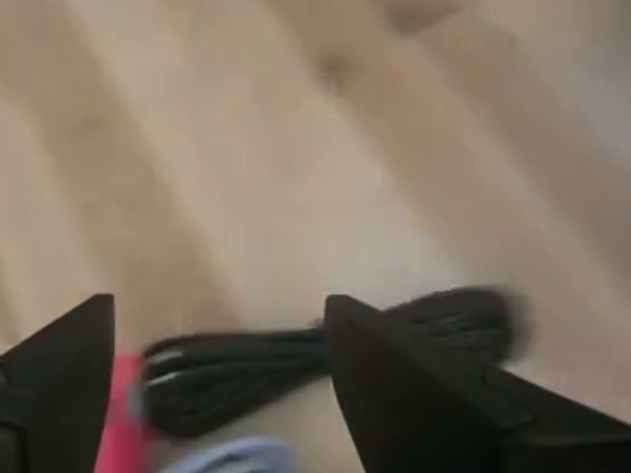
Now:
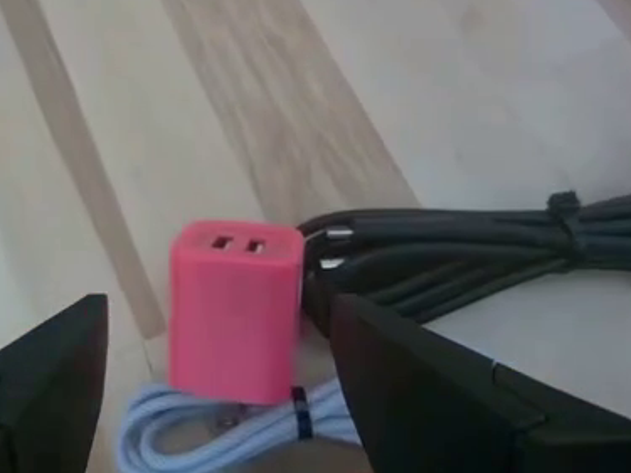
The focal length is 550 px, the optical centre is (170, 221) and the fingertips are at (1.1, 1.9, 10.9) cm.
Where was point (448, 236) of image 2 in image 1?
[238, 356]
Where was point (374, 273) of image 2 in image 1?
[188, 388]
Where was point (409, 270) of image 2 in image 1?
[213, 383]
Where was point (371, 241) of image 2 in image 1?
[185, 363]
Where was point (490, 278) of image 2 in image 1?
[273, 385]
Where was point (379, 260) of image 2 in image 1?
[193, 377]
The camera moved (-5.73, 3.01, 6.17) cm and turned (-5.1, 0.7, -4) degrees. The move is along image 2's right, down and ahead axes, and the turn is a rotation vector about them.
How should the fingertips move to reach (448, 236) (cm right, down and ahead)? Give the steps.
Match in image 1: (238, 356)
Lens distortion: small
Without the rotation = (238, 356) rotated by (5.1, -0.7, 4) degrees = (222, 309)
Shift in x = 222 - 448 = -226 px
Pixels from centre = 222 - 170 = 52 px
Depth = (focal length * move right - pixels from centre * move ahead) / shift = (550 * (-5.73) - 52 * 6.17) / (-226) = (-3151.5 - 320.84) / (-226) = -3472.34 / (-226) = 15.4 cm
Right of the camera = (x - centre x) * depth / focal length = (448 - 170) * 15.4 / 550 = 7.8 cm
Down from the camera = (y - centre y) * depth / focal length = (236 - 221) * 15.4 / 550 = 0.4 cm
Offset = (right, down, depth) - fingertips = (7.8, 0.4, 15.4) - (1.1, 1.9, 10.9) = (6.7, -1.5, 4.5) cm
Between the fingers? no
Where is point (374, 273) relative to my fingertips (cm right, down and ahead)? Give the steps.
Match in image 1: (188, 388)
Lens distortion: small
Without the rotation = (188, 388) rotated by (5.1, -0.7, 4) degrees = (171, 336)
Shift in x = 171 - 374 = -203 px
Pixels from centre = 171 - 170 = 1 px
Depth = (focal length * move right - pixels from centre * move ahead) / shift = (550 * (-5.73) - 1 * 6.17) / (-203) = (-3151.5 - 6.17) / (-203) = -3157.67 / (-203) = 15.6 cm
Right of the camera = (x - centre x) * depth / focal length = (374 - 170) * 15.6 / 550 = 5.8 cm
Down from the camera = (y - centre y) * depth / focal length = (273 - 221) * 15.6 / 550 = 1.5 cm
Offset = (right, down, depth) - fingertips = (5.8, 1.5, 15.6) - (1.1, 1.9, 10.9) = (4.7, -0.4, 4.7) cm
Between the fingers? no
